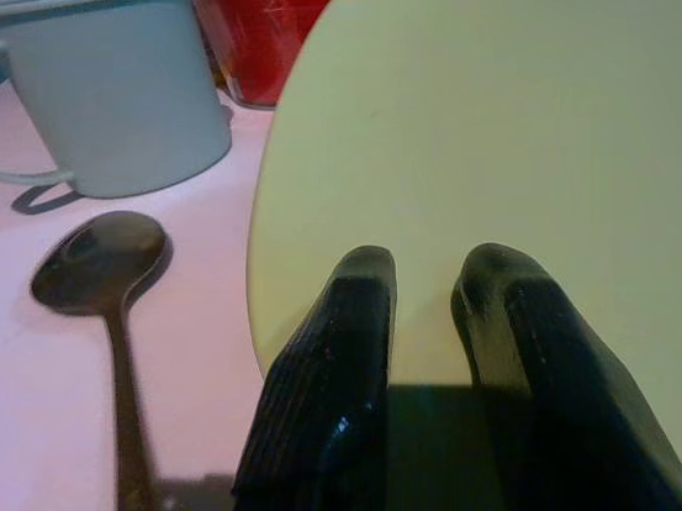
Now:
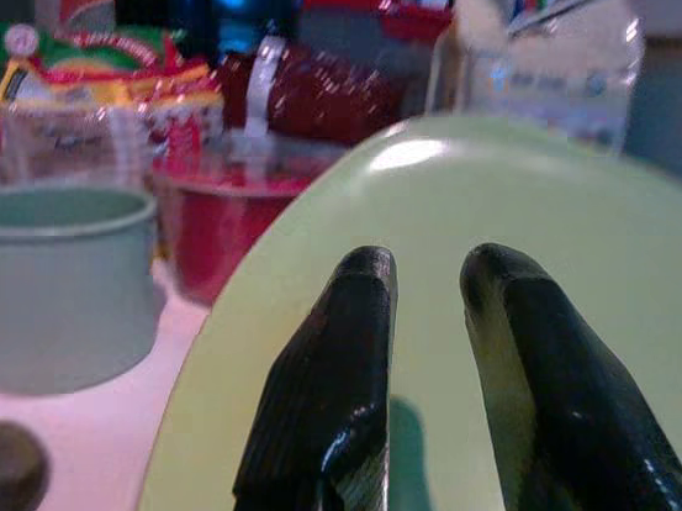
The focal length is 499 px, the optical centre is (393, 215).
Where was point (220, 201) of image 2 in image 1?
out of view
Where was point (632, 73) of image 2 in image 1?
out of view
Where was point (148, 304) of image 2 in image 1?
[213, 93]
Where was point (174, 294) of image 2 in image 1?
[238, 108]
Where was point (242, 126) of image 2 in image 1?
out of view
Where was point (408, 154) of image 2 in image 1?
out of view
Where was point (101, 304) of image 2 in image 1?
[164, 88]
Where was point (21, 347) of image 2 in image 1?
[101, 146]
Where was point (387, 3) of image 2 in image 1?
out of view
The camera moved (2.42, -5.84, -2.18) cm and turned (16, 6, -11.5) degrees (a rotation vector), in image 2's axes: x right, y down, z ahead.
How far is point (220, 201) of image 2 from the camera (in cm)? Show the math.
Same point in image 1: out of view, so can't triangulate
Depth by eye ≈ 30.0 cm
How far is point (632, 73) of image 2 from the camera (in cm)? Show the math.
Same point in image 1: out of view, so can't triangulate
Depth by eye ≈ 38.8 cm
